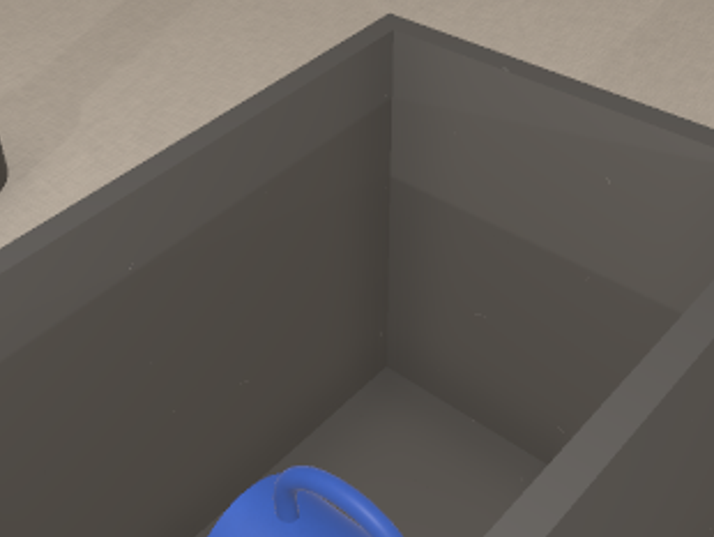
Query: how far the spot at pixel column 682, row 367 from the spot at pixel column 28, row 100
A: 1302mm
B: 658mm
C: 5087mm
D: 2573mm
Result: B
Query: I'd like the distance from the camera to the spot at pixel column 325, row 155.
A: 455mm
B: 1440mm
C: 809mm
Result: A
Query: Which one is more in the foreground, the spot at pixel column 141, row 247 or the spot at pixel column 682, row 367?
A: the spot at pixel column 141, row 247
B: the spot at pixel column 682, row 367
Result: B
